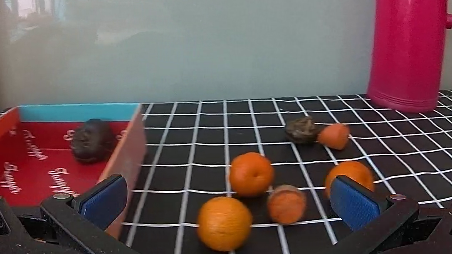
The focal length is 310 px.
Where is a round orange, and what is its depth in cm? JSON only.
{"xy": [224, 218], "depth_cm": 19.8}
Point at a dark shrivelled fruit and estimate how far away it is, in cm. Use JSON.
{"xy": [95, 139], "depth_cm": 31.1}
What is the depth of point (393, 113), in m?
0.45
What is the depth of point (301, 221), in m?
0.24
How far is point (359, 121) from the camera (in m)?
0.42
